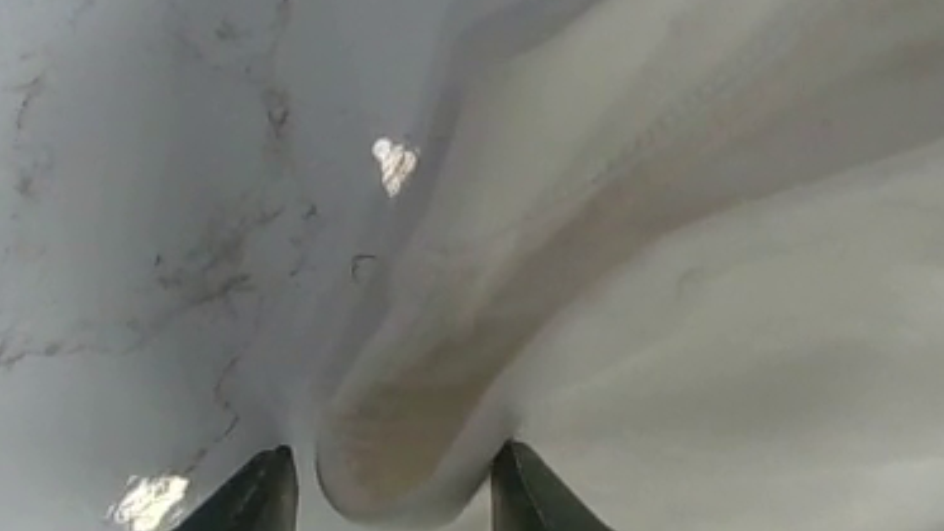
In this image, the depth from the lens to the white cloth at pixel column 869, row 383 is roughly 175 millimeters.
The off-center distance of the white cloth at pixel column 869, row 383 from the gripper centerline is 86 millimeters right.
